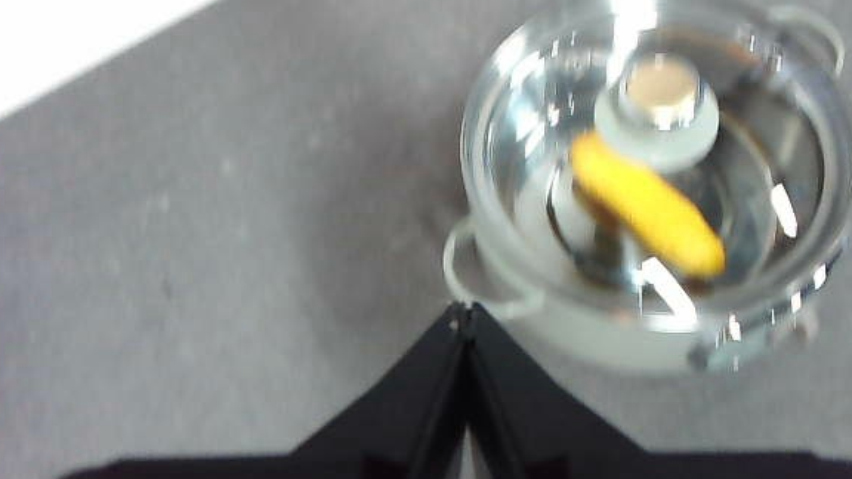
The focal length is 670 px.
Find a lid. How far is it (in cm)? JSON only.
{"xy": [761, 175], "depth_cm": 49.4}
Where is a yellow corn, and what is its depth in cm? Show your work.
Pixel: (658, 215)
Endpoints: (574, 143), (722, 270)
Size in the image = √((722 − 574)² + (270 − 143)²) = 195 px
True size ≈ 13.0 cm
Distance from the camera = focal length × true size ÷ size in the image = 670 × 13.0 ÷ 195 = 44.7 cm
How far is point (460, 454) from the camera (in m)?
0.120
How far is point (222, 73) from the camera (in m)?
0.682
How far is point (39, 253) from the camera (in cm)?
62.1
